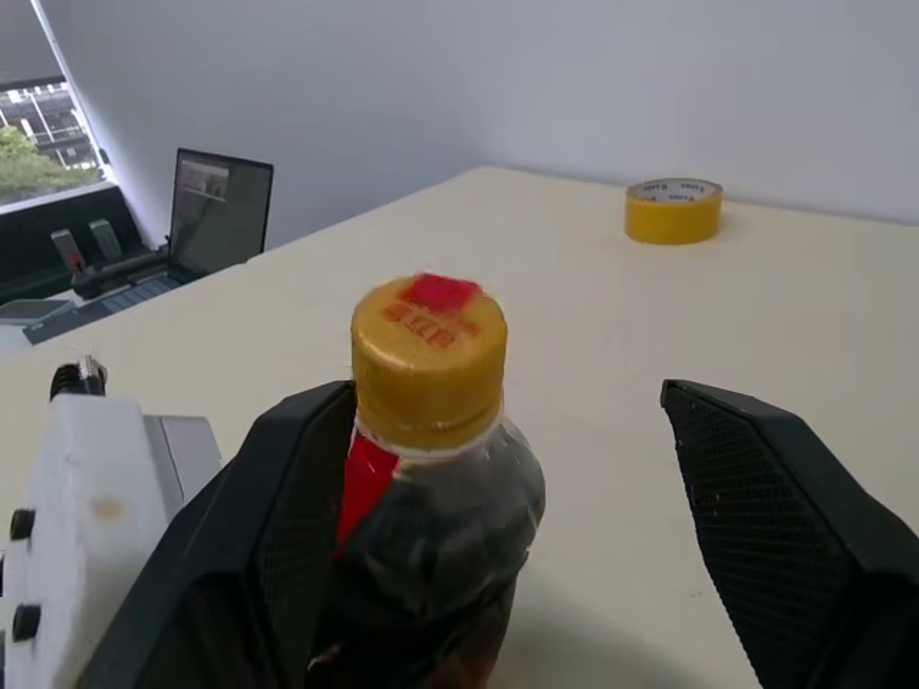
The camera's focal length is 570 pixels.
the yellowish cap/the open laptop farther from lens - The open laptop
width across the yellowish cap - 2.5 centimetres
